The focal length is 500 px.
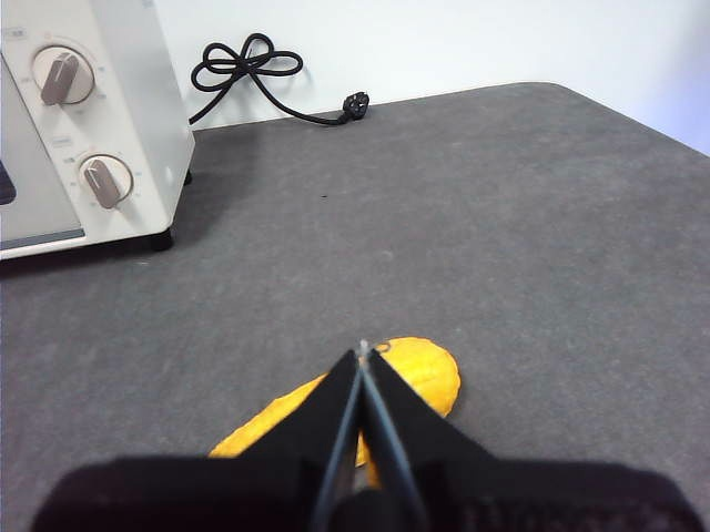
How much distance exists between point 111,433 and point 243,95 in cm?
55.6

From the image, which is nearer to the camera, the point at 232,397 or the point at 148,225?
the point at 232,397

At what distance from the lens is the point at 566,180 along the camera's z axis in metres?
0.486

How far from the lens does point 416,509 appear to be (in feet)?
0.234

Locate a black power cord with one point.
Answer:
(255, 73)

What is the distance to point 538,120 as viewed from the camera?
24.97 inches

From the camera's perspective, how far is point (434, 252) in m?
0.401

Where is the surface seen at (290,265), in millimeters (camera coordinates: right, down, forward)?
(-59, 1, 400)

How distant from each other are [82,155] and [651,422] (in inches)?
15.49

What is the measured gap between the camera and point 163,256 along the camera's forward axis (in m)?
0.425

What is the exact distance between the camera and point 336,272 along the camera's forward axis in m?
0.388

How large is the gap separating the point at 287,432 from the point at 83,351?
0.300 m

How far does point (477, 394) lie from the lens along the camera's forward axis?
27.7 centimetres

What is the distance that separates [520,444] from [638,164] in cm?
36.9

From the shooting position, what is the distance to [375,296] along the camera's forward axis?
358 mm

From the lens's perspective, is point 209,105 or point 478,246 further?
point 209,105

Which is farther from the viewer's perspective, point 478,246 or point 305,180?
point 305,180

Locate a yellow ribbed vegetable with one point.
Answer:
[412, 377]

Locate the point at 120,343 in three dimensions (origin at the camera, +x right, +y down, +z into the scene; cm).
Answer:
(-16.3, 5.3, 33.5)
